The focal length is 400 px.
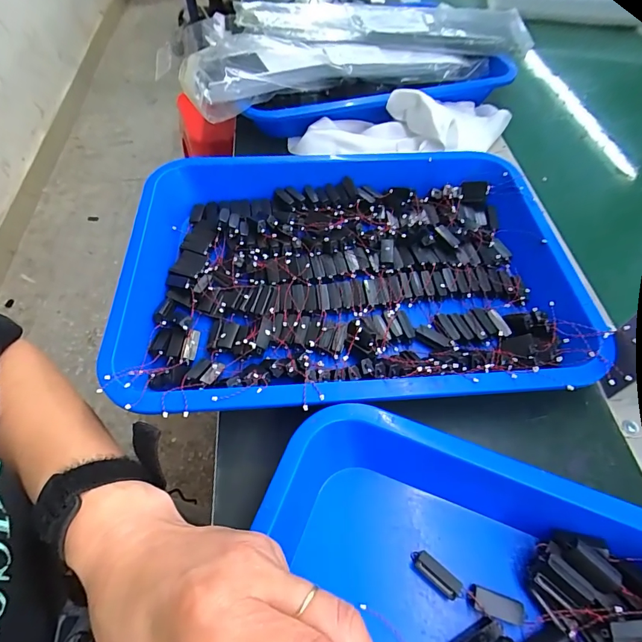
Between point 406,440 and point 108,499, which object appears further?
point 406,440

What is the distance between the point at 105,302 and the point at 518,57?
117.0 cm

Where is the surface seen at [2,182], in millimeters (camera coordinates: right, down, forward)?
(-988, -428, 1241)

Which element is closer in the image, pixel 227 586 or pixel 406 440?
pixel 227 586

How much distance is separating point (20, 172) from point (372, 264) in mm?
1451

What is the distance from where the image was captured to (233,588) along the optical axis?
0.500ft

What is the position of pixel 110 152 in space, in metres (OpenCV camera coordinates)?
(-0.844, -0.675, 1.605)

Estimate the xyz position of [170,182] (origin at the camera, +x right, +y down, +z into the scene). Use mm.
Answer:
(-147, -136, 391)

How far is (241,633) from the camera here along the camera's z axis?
0.140 meters

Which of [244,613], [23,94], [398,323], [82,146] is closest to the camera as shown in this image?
[244,613]

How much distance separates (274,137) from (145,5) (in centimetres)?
241.6

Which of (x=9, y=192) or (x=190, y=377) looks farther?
(x=9, y=192)

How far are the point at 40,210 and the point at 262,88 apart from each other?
1.356 m

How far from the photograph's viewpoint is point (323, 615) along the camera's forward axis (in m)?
0.152

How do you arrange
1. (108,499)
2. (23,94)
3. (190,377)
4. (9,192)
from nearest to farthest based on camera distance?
(108,499) → (190,377) → (9,192) → (23,94)

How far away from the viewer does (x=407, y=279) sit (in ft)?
1.172

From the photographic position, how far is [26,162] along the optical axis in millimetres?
1339

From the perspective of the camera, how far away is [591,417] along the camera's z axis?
30.8cm

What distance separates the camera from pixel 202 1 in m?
1.708

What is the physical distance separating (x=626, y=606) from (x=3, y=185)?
64.72 inches

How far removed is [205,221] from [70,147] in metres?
1.621

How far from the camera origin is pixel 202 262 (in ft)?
1.204

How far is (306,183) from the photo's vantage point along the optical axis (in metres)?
0.416
